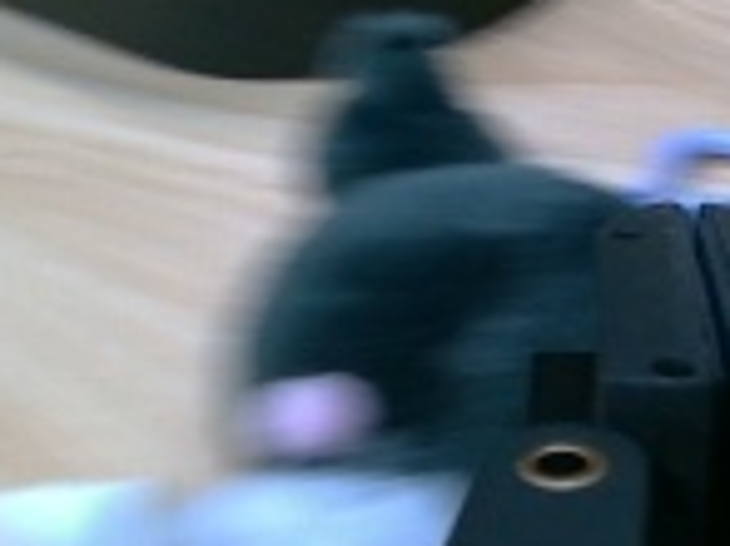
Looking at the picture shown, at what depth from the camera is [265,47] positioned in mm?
223

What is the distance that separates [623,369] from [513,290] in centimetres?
4.7

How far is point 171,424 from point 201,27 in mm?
82

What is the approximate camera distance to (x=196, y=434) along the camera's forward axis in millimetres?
183

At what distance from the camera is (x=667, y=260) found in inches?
3.76

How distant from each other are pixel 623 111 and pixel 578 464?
0.143m

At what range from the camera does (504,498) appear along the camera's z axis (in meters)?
0.069

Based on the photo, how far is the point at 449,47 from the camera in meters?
0.224

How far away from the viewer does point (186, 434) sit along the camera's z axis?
0.183 m

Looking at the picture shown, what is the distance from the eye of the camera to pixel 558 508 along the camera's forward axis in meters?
0.067

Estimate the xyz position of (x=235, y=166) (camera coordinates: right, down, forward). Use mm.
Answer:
(-23, -21, 218)

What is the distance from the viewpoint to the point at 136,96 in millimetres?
237

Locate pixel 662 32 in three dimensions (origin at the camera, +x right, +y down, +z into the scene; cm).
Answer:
(6.1, -5.0, 21.4)

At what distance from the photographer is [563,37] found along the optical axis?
0.220 m

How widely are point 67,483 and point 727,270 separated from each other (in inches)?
4.85

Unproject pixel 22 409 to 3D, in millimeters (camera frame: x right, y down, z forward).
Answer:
(-55, 22, 194)
